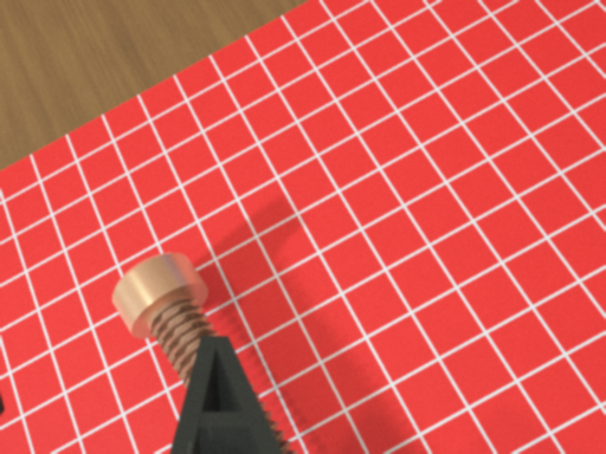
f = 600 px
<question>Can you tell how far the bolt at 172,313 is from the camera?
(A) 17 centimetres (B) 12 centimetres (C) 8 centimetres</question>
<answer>A</answer>
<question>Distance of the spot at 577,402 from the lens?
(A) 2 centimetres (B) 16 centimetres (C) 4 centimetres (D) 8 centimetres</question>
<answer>B</answer>
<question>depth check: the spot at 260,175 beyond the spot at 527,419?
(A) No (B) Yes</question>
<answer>B</answer>
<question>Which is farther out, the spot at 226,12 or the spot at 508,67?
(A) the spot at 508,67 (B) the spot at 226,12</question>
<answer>B</answer>
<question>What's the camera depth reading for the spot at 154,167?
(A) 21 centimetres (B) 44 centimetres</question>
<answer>A</answer>
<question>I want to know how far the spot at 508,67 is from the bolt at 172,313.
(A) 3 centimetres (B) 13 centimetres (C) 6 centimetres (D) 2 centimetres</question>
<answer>B</answer>
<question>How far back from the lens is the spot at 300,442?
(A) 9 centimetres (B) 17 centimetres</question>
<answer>B</answer>
